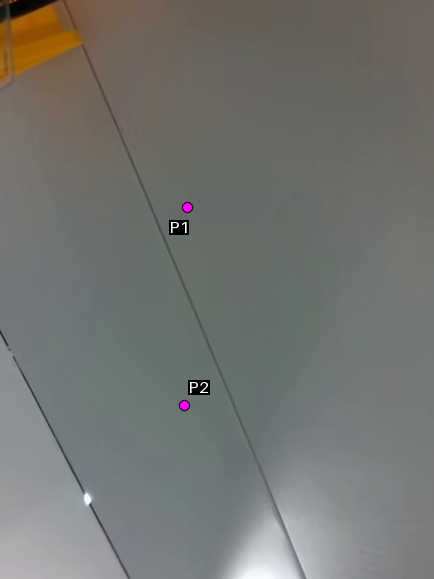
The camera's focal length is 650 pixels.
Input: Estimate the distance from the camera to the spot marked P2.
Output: 28 inches.
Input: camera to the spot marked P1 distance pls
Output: 21 inches.
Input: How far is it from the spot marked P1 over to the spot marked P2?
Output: 10 inches.
